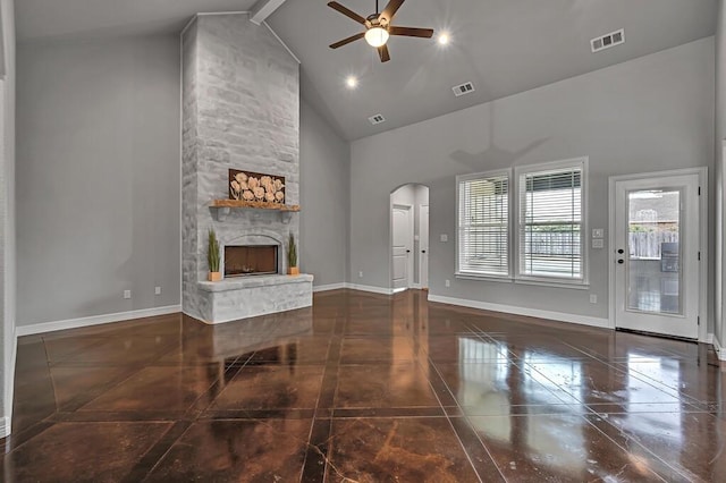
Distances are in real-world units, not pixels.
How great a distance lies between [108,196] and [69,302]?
1.50m

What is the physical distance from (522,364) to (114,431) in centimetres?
336

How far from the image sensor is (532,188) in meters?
5.69

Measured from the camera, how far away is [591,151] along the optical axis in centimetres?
505

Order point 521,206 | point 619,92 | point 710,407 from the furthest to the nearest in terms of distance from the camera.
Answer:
point 521,206
point 619,92
point 710,407

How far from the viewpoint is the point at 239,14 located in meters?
5.76

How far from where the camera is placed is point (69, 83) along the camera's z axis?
475 centimetres

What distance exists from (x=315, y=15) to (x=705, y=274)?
247 inches

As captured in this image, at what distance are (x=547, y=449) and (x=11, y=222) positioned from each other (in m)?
4.68

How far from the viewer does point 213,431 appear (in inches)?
90.7

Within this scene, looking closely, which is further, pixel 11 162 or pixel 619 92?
pixel 619 92

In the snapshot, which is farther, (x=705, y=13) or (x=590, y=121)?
(x=590, y=121)

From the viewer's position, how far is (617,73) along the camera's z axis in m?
4.83

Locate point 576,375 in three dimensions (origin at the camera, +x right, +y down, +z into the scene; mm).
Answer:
(1912, 1202, 3252)

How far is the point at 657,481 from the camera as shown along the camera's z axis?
1.84 metres

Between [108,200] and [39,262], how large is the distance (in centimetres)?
112

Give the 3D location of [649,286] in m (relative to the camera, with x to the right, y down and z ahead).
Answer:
(3.65, 0.57, 4.64)

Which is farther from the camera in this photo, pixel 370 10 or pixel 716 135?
pixel 370 10

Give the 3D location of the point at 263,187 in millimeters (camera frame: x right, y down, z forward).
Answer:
(-1628, -884, 5965)

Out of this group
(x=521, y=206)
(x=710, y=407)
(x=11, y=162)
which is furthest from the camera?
(x=521, y=206)

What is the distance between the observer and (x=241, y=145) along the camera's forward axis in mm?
5801

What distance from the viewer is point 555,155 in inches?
212

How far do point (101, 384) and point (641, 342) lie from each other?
18.3 feet
